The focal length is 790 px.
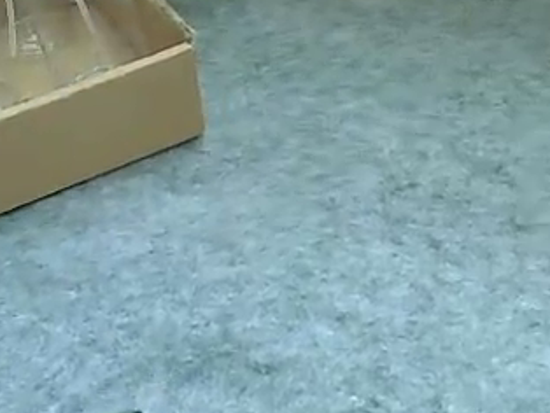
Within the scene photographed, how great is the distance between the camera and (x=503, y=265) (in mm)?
259

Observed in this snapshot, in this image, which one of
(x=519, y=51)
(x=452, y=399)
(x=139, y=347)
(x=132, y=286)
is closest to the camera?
(x=452, y=399)

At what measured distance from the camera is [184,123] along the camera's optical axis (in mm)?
313

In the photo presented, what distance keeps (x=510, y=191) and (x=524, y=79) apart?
6.9 cm

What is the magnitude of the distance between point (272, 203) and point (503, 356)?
0.324ft

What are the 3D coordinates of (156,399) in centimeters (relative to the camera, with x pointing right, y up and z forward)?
(-3.5, -5.7, 22.8)

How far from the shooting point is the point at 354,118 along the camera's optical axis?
324 mm

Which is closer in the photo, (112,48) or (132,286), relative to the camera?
(132,286)

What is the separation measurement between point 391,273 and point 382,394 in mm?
48

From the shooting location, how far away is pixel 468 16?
373 mm

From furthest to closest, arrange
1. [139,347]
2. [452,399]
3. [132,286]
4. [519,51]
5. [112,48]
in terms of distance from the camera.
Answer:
[112,48], [519,51], [132,286], [139,347], [452,399]

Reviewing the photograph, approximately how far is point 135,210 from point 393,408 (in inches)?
4.90

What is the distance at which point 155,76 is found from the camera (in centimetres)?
29.2

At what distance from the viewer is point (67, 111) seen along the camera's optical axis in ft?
0.93

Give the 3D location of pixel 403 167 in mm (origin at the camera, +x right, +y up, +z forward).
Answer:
(47, 14, 299)

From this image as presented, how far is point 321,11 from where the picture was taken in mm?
390

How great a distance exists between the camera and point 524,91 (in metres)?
0.33

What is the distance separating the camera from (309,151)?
1.019ft

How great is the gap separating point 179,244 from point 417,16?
17.1 cm

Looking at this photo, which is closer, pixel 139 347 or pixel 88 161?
pixel 139 347

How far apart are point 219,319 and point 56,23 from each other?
20.2 centimetres

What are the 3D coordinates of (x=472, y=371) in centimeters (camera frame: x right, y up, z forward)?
(5.6, -4.7, 22.8)
